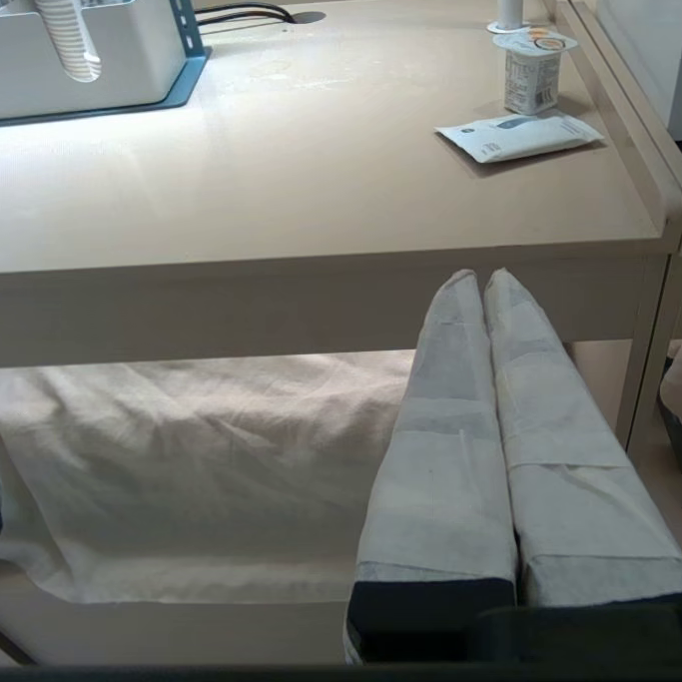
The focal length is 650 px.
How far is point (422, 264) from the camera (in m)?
0.465
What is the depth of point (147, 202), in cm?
53.7
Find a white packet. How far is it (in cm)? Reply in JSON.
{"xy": [511, 136], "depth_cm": 57.2}
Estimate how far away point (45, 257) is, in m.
0.483
